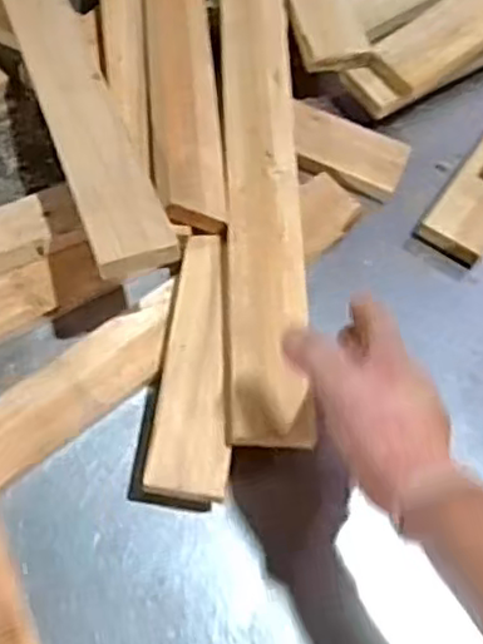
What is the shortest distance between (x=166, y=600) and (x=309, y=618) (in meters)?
0.103

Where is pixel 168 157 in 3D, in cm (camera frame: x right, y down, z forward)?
(-6.1, -13.6, 64.6)

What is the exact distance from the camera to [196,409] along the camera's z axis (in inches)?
23.28

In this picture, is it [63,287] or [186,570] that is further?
[63,287]

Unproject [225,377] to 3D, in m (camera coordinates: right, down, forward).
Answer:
(-0.013, 0.043, 0.604)

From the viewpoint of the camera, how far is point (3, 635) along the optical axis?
1.518 feet

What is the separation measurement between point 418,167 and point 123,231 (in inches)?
13.30

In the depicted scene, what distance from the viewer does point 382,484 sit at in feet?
1.497

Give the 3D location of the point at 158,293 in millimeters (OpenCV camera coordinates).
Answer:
(-70, -24, 654)

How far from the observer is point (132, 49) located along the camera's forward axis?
2.360 ft

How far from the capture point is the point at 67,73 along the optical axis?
68.5cm

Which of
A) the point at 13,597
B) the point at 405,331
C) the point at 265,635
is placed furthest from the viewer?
the point at 405,331

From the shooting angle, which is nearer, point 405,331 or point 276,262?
point 276,262

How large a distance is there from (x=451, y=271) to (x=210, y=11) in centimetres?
35.1

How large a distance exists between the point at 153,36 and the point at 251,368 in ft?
1.120

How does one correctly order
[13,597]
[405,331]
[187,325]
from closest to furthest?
[13,597] < [187,325] < [405,331]

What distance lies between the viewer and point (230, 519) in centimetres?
58.8

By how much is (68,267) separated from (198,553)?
255 millimetres

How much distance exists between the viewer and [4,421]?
0.585 m

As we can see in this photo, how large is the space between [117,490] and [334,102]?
0.456 metres

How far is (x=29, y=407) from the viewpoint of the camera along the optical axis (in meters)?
0.596

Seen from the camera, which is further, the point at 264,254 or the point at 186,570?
the point at 264,254

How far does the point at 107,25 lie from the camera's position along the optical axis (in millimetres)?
739
